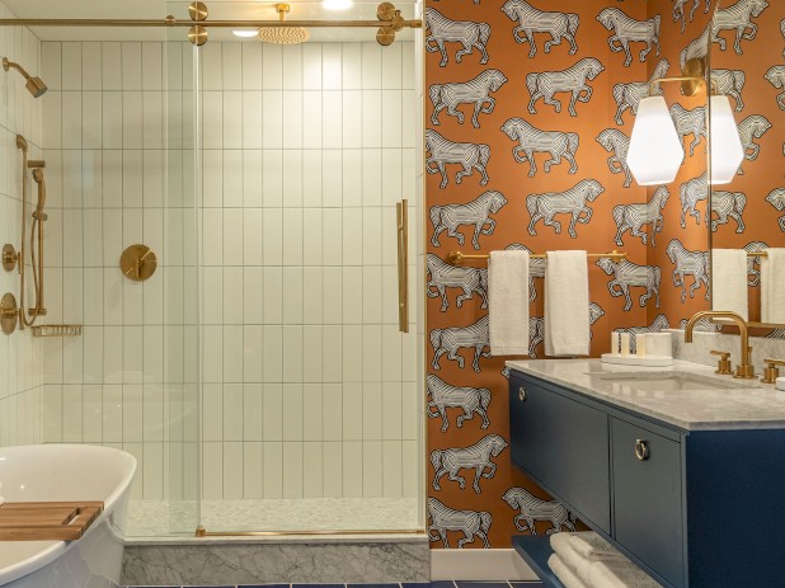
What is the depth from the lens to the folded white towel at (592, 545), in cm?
245.3
